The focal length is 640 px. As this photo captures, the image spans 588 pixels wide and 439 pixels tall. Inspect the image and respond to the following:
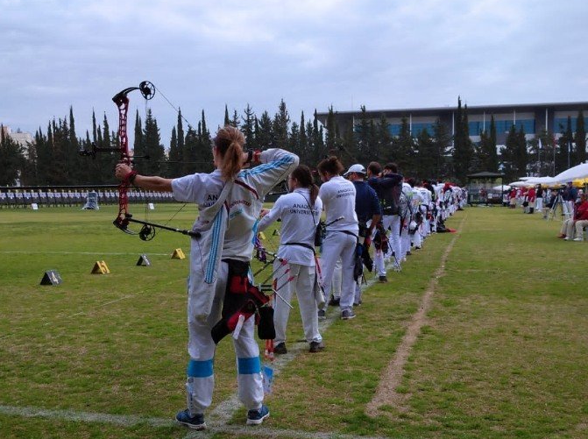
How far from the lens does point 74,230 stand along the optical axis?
29057 mm

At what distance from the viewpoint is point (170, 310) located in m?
9.52

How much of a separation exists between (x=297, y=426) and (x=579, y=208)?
1958 cm

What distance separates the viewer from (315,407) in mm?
5207

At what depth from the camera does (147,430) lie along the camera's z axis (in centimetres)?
474

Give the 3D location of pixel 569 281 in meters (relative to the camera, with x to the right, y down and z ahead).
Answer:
(5.13, 1.17, 12.08)

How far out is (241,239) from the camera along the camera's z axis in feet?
15.6

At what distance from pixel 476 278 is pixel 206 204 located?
9.28 m

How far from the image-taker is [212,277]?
449 cm

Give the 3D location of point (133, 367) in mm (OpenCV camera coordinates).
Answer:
(-1629, 1504, 6460)

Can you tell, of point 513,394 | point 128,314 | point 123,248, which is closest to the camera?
point 513,394

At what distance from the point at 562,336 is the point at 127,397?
5081mm

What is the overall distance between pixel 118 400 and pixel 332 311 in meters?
4.45

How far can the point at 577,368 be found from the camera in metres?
6.28

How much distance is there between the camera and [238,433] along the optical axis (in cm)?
469

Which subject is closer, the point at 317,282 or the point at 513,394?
the point at 513,394

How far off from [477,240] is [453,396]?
1719 cm

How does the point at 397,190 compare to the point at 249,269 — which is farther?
the point at 397,190

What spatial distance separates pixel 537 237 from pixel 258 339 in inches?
692

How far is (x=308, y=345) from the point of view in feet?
23.8

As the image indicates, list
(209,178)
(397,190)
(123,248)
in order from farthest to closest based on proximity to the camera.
(123,248), (397,190), (209,178)

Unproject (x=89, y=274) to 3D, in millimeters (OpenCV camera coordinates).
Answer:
(-4394, 1190, 13749)

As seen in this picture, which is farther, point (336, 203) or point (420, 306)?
point (420, 306)
